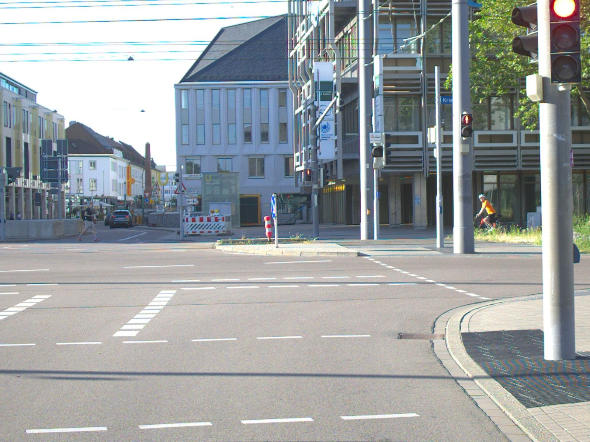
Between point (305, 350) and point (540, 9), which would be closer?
point (305, 350)

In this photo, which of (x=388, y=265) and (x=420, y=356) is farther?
(x=388, y=265)

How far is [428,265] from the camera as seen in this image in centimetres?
2575

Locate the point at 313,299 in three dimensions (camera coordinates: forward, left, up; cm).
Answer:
(1873, -28, -115)

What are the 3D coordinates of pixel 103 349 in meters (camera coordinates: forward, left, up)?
(12.61, 1.91, -1.27)

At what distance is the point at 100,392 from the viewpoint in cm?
980

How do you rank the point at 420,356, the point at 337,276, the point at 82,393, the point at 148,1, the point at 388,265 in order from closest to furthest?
the point at 82,393 < the point at 420,356 < the point at 337,276 < the point at 388,265 < the point at 148,1

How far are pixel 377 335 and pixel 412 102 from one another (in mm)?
59326

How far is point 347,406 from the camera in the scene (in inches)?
361

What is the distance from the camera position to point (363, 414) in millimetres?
8782

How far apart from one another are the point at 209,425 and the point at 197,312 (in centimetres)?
800

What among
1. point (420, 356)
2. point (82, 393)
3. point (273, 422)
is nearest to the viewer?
point (273, 422)

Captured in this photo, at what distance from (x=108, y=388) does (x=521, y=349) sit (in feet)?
14.4

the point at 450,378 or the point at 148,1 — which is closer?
the point at 450,378

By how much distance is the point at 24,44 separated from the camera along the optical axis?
33878 mm

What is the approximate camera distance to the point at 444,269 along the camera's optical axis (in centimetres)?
2453

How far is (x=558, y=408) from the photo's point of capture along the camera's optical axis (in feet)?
29.3

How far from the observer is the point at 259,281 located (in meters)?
22.1

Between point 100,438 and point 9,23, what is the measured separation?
99.2ft

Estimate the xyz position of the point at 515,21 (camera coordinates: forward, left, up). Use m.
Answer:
(56.97, -9.95, 8.95)

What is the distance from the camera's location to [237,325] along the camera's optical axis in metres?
14.8

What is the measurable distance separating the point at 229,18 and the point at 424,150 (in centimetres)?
2984

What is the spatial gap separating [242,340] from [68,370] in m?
2.63
